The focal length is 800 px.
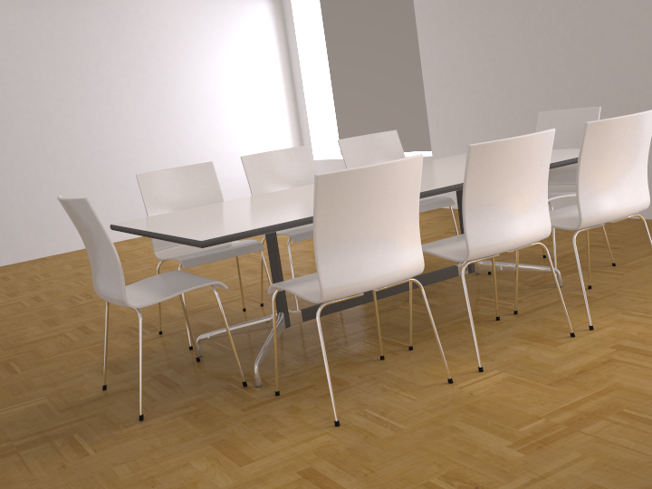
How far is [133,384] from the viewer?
3.78 metres

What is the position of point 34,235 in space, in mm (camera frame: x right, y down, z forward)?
(-3085, -91, 8471)

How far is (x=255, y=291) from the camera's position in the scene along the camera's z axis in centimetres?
541

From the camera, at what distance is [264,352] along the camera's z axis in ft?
11.8

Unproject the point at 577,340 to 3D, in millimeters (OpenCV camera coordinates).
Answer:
(1095, 416, 3519)

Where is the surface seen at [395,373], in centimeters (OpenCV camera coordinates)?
(29, 55, 342)

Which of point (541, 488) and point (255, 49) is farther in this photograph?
point (255, 49)

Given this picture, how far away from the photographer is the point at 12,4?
8182 mm

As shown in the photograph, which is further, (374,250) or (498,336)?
(498,336)

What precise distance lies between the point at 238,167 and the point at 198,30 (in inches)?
65.4

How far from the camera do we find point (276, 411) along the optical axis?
10.4ft

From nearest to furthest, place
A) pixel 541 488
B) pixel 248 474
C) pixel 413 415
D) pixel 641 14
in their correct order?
pixel 541 488
pixel 248 474
pixel 413 415
pixel 641 14

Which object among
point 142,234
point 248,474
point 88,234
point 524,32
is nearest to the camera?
point 248,474

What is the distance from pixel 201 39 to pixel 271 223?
6564 mm

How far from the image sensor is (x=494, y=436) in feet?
8.82

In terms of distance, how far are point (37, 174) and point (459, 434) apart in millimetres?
6828

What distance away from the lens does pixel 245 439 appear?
2949mm

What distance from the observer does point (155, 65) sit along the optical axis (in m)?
9.01

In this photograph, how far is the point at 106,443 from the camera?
3.10m

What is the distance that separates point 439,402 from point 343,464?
1.84 ft

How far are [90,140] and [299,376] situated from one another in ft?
19.5

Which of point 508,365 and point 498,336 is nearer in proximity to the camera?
point 508,365

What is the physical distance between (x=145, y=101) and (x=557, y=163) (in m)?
6.05
